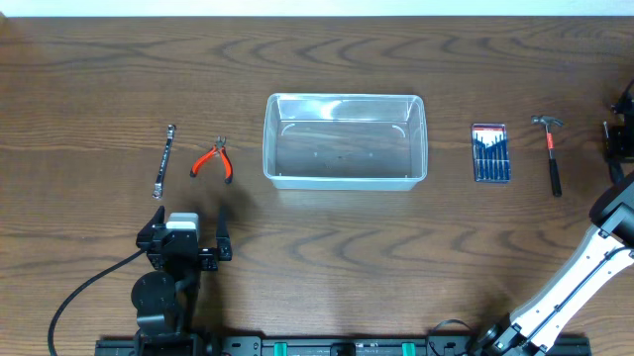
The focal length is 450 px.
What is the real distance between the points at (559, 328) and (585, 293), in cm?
6.6
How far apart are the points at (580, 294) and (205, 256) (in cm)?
55.2
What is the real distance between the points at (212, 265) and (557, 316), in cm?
52.6
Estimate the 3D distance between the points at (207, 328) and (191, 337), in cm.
9.6
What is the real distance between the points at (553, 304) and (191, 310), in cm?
52.9
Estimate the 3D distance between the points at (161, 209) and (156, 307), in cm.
21.5
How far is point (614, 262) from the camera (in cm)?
62.9
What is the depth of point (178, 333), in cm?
61.0
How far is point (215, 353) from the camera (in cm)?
73.1
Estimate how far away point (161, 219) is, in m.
0.757
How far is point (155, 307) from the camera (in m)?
0.574
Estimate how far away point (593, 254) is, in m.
0.638
